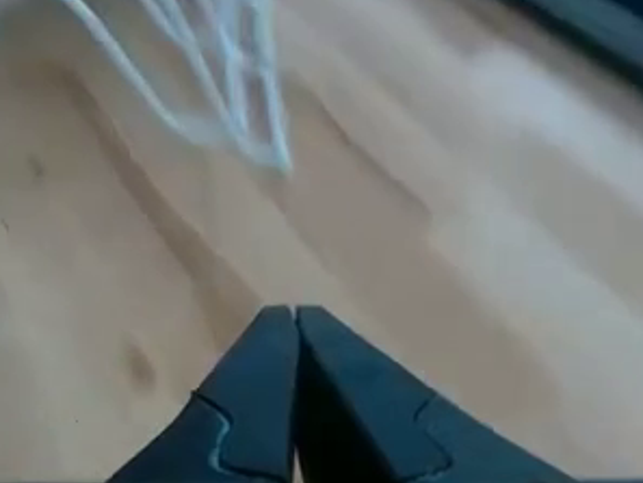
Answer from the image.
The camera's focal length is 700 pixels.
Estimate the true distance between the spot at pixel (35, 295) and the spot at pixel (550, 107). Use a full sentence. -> Taking depth into account, the spot at pixel (35, 295) and the spot at pixel (550, 107) are 26.9 cm apart.
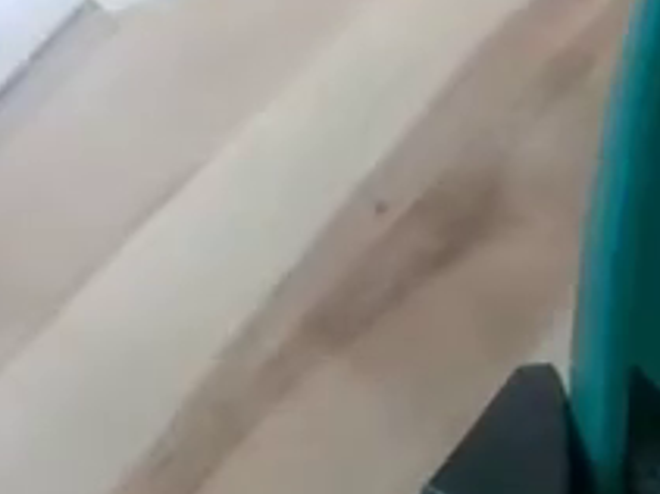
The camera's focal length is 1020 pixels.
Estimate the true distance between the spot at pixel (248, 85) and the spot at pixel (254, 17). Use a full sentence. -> Taking depth into account, the spot at pixel (248, 85) and the spot at pixel (254, 17) are 1.8 cm apart.
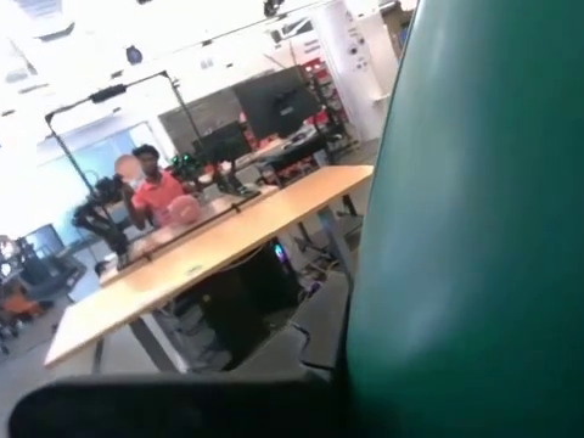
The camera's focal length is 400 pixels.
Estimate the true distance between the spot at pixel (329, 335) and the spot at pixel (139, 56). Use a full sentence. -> Taking depth into account, the spot at pixel (329, 335) and the spot at pixel (139, 56) are 439.3 cm apart.
